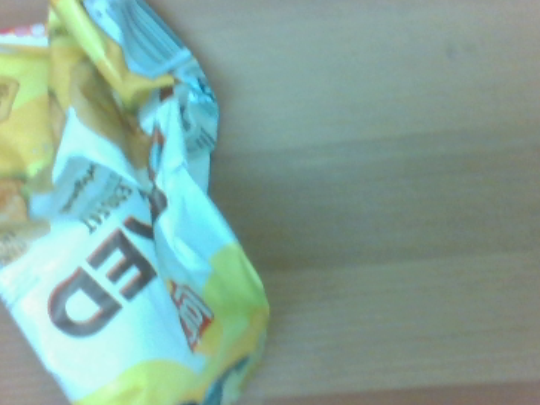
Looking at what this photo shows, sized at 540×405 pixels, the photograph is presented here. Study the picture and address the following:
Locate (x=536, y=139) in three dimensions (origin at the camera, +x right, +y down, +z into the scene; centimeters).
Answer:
(9.1, -2.2, 30.7)

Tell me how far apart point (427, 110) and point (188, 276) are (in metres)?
0.107

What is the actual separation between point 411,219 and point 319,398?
69 millimetres

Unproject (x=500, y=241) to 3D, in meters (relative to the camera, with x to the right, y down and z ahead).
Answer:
(0.079, 0.014, 0.309)

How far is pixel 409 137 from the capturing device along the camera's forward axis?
30.9cm

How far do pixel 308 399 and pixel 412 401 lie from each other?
36 millimetres

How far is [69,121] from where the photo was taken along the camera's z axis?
259mm

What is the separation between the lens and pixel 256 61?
31.1 cm

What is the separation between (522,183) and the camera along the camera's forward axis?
30.8 cm

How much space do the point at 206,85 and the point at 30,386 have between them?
12.3 centimetres

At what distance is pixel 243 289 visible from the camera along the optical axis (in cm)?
25.4

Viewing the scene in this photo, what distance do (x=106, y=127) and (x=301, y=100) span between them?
3.00 inches

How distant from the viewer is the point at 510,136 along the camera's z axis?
30.8cm

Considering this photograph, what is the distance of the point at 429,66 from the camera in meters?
0.308

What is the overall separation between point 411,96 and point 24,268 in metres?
0.142

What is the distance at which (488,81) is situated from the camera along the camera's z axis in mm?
307

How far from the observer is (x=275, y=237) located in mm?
313

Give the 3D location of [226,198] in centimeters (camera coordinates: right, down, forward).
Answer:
(-1.5, -0.1, 31.4)
